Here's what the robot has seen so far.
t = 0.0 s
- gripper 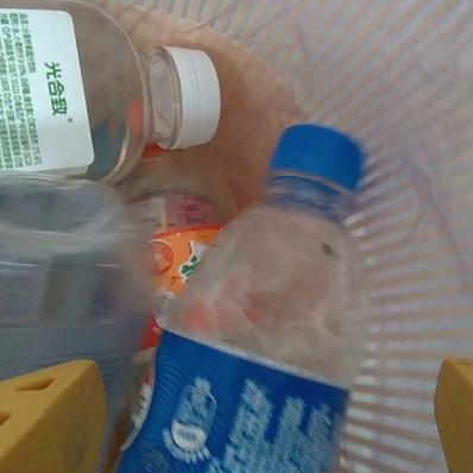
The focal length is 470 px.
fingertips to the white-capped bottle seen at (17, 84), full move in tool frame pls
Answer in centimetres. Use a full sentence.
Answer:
The gripper-frame move from the fingertips to the white-capped bottle seen at (17, 84) is 8.0 cm to the left, 4.4 cm up and 8.1 cm forward.
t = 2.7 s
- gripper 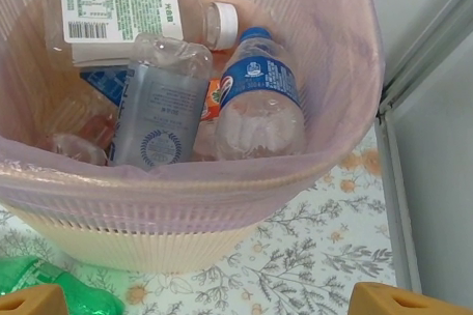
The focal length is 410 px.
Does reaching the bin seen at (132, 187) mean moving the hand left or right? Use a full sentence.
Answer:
The bin seen at (132, 187) is positioned to the gripper's left.
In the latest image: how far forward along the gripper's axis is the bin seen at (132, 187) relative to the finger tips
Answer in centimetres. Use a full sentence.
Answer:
The fingertips would draw level with the bin seen at (132, 187) after a forward move of 7.2 cm.
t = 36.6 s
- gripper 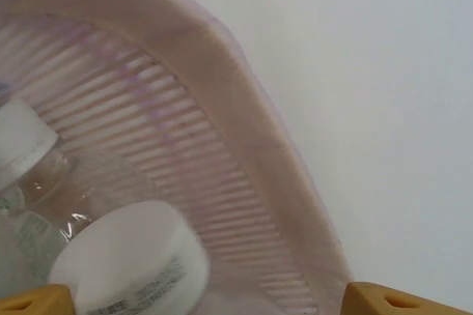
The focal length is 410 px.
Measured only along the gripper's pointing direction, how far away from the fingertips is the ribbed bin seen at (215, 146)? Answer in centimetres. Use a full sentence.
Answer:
Counting only the direction the gripper points, the ribbed bin seen at (215, 146) is ahead of the jaw tips by 7.6 cm.
